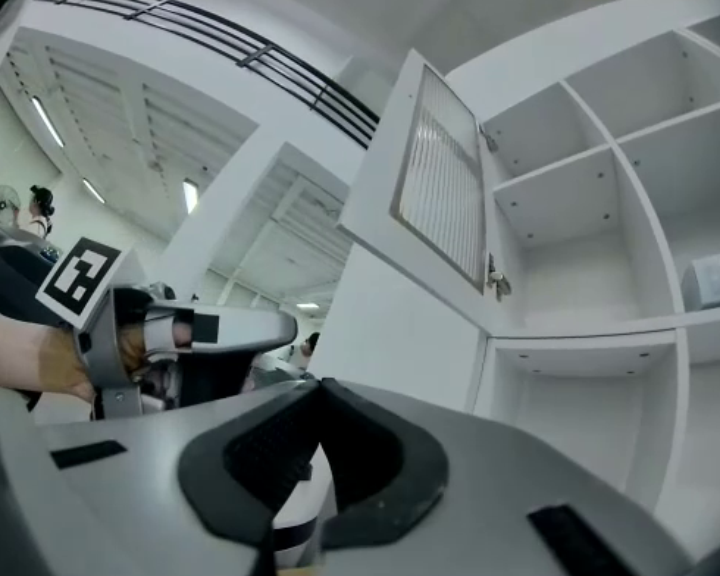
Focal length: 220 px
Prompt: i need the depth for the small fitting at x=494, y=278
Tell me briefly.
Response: 1.2 feet from the camera.

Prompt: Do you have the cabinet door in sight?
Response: Yes

